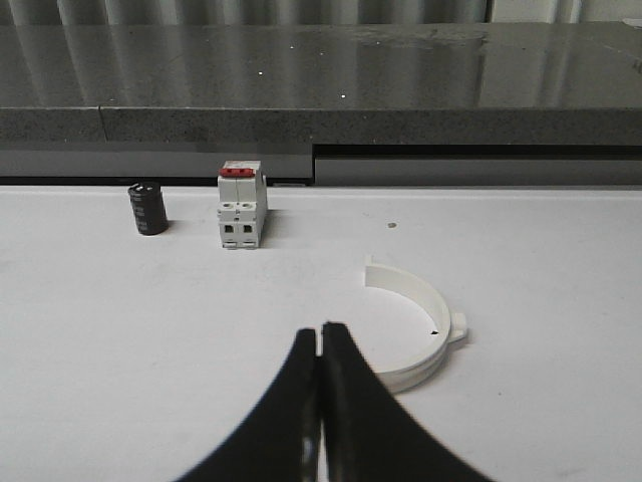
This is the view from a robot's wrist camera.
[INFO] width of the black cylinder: 2.8 centimeters
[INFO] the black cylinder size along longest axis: 5.1 centimeters
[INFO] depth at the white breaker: 45.2 centimeters
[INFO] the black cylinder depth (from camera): 47.4 centimeters
